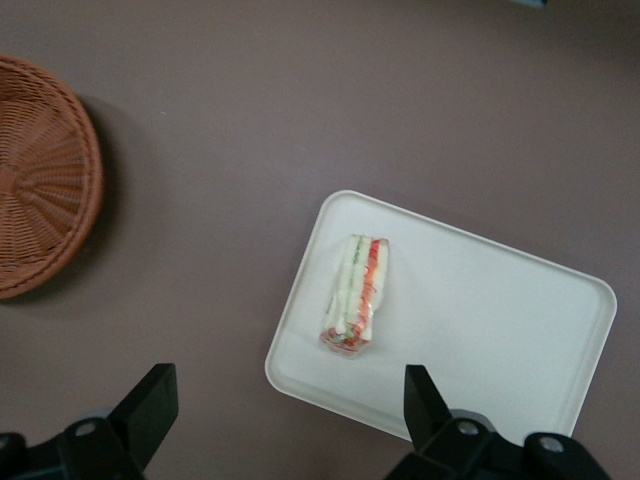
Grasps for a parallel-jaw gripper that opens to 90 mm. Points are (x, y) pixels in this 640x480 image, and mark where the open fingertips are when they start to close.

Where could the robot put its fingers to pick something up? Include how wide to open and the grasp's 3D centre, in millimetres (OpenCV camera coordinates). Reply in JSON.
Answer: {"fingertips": [[326, 303], [384, 331]], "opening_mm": 69, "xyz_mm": [35, 78, 416]}

